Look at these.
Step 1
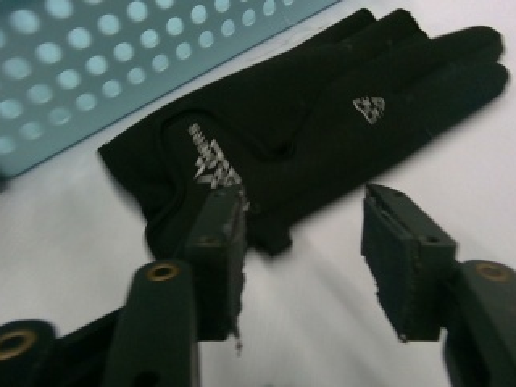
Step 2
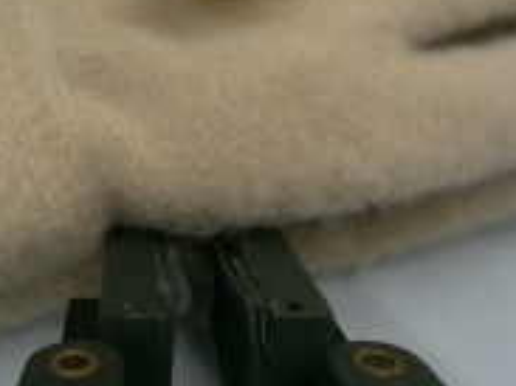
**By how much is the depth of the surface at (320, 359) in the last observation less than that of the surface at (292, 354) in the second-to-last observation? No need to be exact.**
60 mm.

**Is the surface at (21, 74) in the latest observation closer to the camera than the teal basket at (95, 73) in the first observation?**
Yes.

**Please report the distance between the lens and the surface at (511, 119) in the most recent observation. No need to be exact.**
97 mm.

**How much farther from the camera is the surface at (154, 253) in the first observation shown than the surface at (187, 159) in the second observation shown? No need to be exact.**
72 mm.

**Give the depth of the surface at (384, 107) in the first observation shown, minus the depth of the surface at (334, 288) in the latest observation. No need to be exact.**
67 mm.

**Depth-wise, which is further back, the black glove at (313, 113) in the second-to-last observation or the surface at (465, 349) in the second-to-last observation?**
The black glove at (313, 113) in the second-to-last observation.

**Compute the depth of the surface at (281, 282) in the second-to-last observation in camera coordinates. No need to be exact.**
148 mm.

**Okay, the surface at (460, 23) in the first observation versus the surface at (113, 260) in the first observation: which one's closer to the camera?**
The surface at (113, 260) in the first observation.

